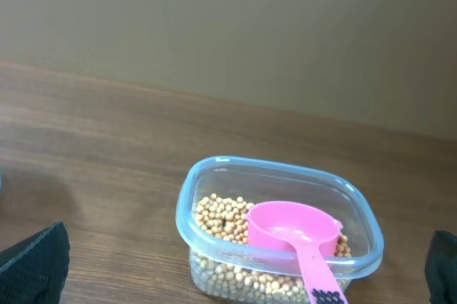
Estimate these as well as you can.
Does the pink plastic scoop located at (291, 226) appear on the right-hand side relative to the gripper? Yes
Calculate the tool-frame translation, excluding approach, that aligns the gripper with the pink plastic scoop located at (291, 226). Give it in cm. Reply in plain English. In gripper coordinates, pointing the fingers straight at the pink plastic scoop located at (291, 226) calls for a shift of 3.7 cm right and 15.7 cm down.
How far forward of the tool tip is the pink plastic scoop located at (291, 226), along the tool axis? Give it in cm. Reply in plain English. The remaining forward travel before the fingers are even with the pink plastic scoop located at (291, 226) is 18.3 cm.
